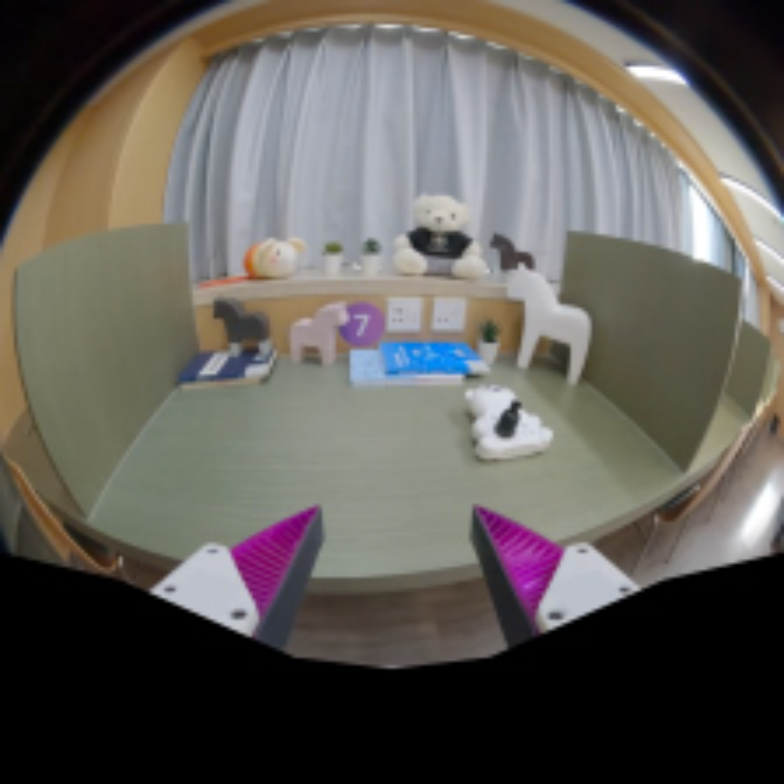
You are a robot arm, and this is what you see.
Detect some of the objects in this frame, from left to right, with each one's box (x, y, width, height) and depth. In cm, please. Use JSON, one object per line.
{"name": "dark blue book", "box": [178, 350, 98, 38], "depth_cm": 63.5}
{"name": "black horse figurine", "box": [214, 298, 56, 56], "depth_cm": 65.3}
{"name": "orange and white plush toy", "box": [245, 238, 59, 42], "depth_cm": 69.2}
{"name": "white horse figurine", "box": [290, 301, 60, 63], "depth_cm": 68.1}
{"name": "small potted plant", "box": [322, 242, 21, 34], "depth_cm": 78.4}
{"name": "purple round number sign", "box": [340, 301, 45, 45], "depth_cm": 75.7}
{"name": "blue book", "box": [350, 350, 112, 35], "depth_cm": 68.9}
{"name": "small potted plant", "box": [360, 238, 22, 38], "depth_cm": 76.1}
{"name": "blue book", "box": [378, 343, 112, 31], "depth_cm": 69.8}
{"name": "white power outlet", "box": [385, 298, 39, 34], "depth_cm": 75.3}
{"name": "white plush bear", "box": [392, 196, 98, 84], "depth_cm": 75.2}
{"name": "white power outlet", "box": [430, 298, 36, 34], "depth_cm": 76.4}
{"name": "white teddy bear", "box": [466, 385, 87, 73], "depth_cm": 48.9}
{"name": "small potted plant", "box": [476, 318, 24, 46], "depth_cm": 75.0}
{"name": "black horse figurine", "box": [490, 234, 46, 36], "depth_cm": 77.6}
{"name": "white horse figurine", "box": [508, 266, 84, 119], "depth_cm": 66.5}

